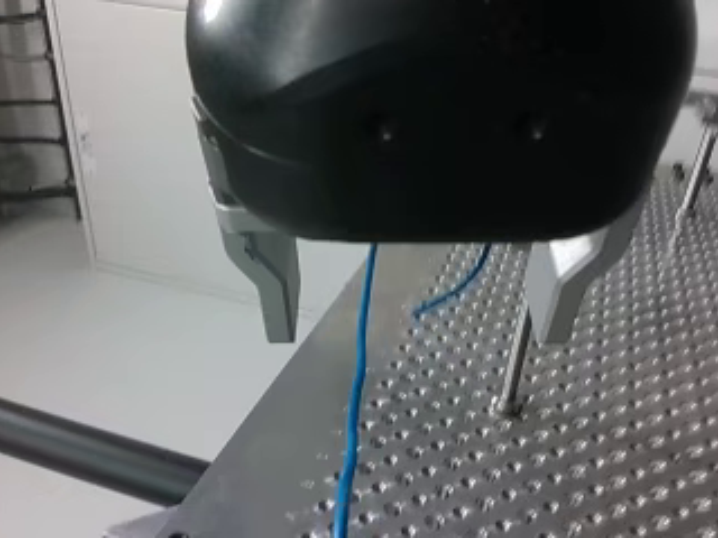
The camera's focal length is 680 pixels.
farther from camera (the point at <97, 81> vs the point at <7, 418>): point at <97, 81>
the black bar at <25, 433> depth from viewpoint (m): 0.39
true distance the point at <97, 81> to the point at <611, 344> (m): 1.40
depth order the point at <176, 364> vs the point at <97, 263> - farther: point at <97, 263>
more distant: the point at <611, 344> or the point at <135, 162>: point at <135, 162>
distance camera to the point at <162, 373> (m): 1.48
